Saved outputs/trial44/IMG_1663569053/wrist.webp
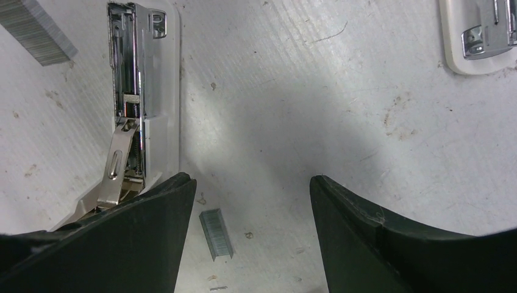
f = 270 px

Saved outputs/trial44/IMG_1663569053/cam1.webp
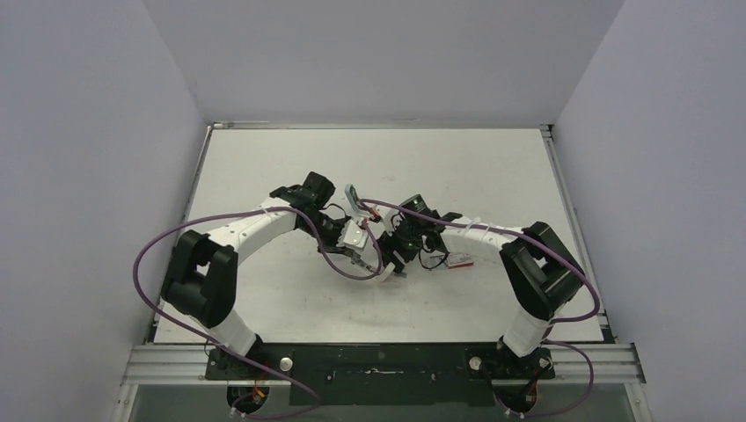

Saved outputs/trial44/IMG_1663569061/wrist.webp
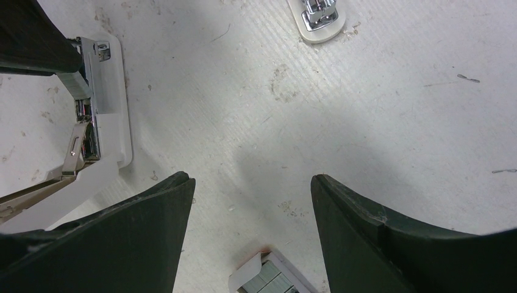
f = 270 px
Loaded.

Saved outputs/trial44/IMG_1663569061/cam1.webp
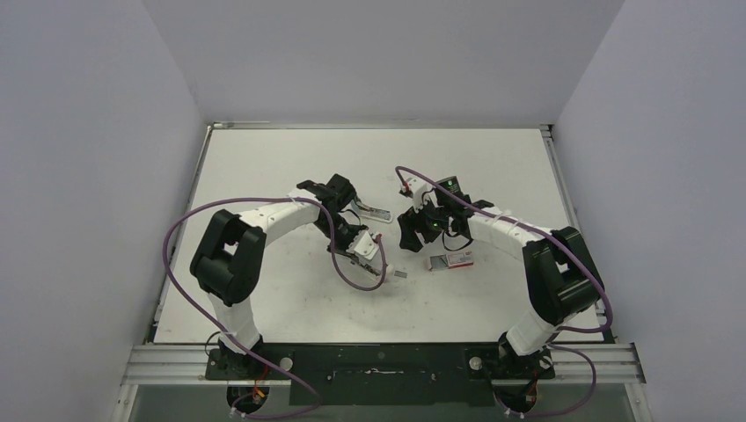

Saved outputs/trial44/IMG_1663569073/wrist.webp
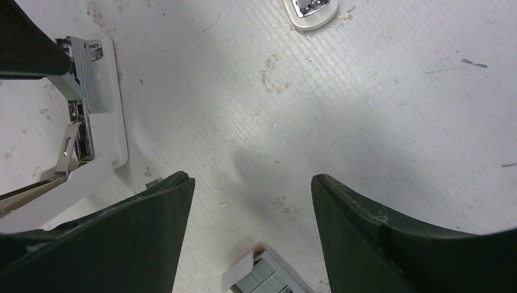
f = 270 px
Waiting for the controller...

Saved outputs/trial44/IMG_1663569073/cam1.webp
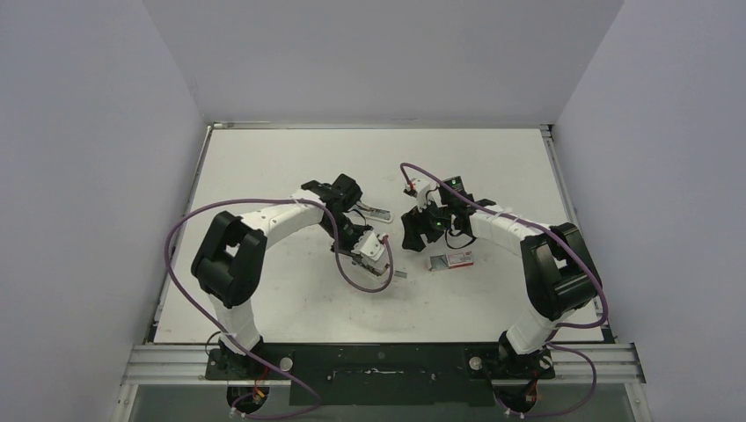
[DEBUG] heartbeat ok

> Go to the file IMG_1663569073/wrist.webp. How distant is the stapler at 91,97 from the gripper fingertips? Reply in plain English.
The stapler at 91,97 is 13.3 cm away.
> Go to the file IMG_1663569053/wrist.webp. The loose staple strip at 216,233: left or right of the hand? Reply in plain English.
From what I can see, left.
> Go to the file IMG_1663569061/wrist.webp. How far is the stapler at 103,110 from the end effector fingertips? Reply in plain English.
12.6 cm.
